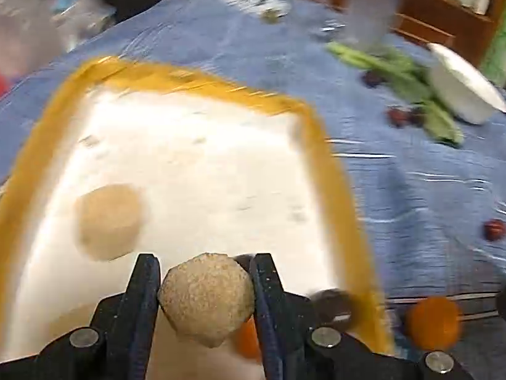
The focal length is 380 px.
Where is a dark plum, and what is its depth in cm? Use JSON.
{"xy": [334, 304], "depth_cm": 18.3}
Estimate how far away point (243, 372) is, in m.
0.17
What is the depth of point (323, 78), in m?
0.44
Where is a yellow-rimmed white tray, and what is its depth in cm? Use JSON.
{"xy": [183, 78], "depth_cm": 29.9}
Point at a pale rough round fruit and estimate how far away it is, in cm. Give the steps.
Pixel: (206, 298)
Endpoints: (173, 329), (240, 265)
Apparent size = √((240 − 173)² + (329 − 265)²) = 93 px
True size ≈ 2.8 cm
Depth = focal length × true size ÷ apparent size = 380 × 2.8 ÷ 93 = 11.4 cm
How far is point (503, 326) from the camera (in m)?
0.20
